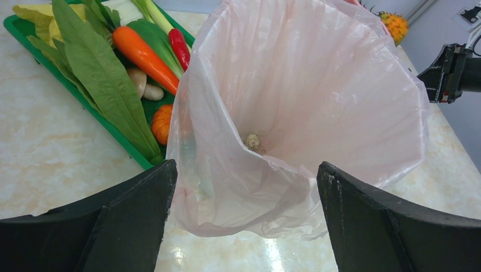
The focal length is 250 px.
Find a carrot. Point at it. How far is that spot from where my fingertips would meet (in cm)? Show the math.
Where the fingertips would meet: at (244, 167), depth ≈ 14.9 cm
Carrot: at (129, 42), depth ≈ 40.1 cm
Forward = object depth - fingertip depth = 40.1 - 14.9 = 25.2 cm
Right of the fingertips ≈ -19.0 cm
Down from the fingertips ≈ -17.3 cm
Distance = √(forward² + right² + down²) = √(25.2² + (-19.0)² + (-17.3)²) = 36.0 cm
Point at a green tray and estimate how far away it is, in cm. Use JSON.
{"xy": [19, 26], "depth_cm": 41.5}
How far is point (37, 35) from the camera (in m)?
0.437
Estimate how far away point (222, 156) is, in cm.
19.9
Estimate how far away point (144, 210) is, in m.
0.104
